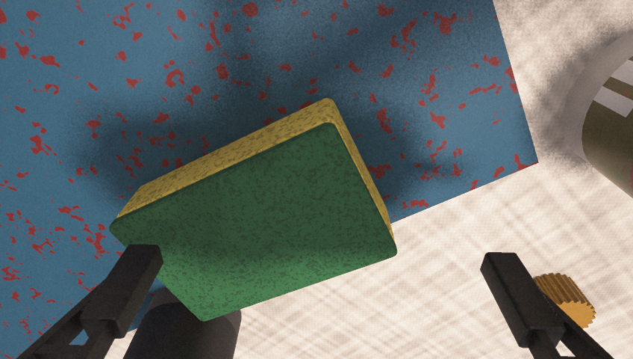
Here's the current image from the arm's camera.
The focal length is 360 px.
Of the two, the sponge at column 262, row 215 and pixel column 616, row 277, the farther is pixel column 616, row 277.
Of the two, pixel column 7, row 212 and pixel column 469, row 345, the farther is pixel column 469, row 345.
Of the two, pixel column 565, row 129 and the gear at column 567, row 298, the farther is the gear at column 567, row 298.
